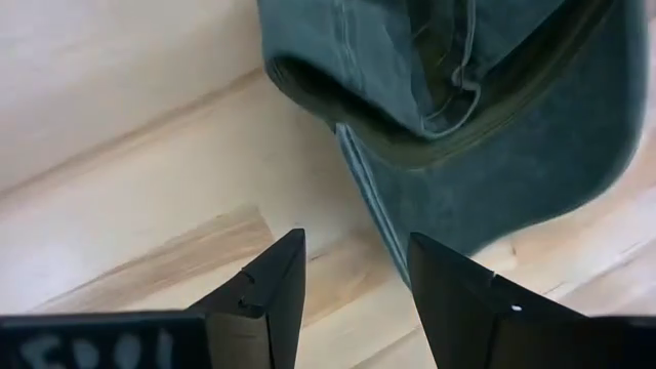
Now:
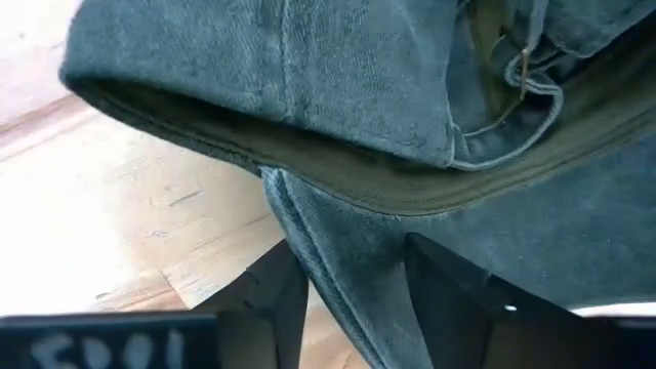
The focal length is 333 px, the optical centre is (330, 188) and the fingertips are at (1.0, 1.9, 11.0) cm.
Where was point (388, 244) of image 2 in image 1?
[394, 183]
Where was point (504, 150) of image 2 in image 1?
[449, 125]
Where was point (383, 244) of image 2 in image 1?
[393, 184]
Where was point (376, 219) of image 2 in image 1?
[388, 167]
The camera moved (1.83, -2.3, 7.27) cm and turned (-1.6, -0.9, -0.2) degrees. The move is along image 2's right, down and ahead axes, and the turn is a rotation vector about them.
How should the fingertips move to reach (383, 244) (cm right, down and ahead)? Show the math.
Match in image 1: (393, 184)
Lens distortion: small
With the camera's turn undone = (393, 184) rotated by (1.6, 0.9, 0.2) degrees = (399, 175)
Shift in y = 175 - 244 = -69 px
Pixels from centre = 175 - 188 = -13 px
Depth = (focal length * move down - pixels from centre * move ahead) / shift = (333 * (-2.3) - (-13) * 7.27) / (-69) = (-765.9 - (-94.51)) / (-69) = -671.39 / (-69) = 9.7 cm
Right of the camera = (x - centre x) * depth / focal length = (383 - 330) * 9.7 / 333 = 1.5 cm
Down from the camera = (y - centre y) * depth / focal length = (244 - 188) * 9.7 / 333 = 1.6 cm
Offset = (right, down, depth) - fingertips = (1.5, 1.6, 9.7) - (1.0, 1.9, 11.0) = (0.5, -0.3, -1.3) cm
Between the fingers? yes
